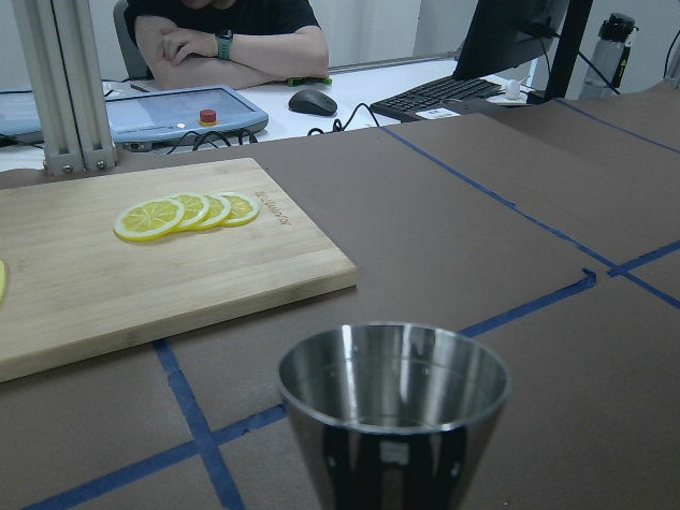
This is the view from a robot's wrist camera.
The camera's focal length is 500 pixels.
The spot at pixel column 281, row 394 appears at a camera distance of 0.132 m.
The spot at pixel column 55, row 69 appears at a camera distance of 0.467 m.
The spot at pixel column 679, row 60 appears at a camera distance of 1.099 m.
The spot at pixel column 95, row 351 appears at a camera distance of 0.320 m.
